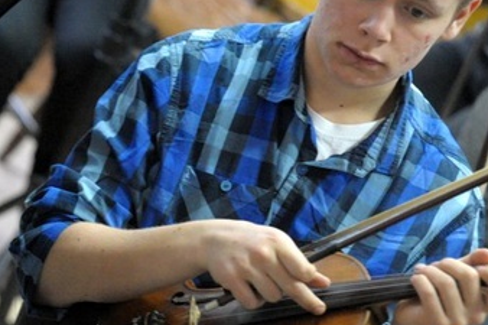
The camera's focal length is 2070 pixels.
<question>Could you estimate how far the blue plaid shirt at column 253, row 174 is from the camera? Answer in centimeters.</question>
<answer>242.4</answer>
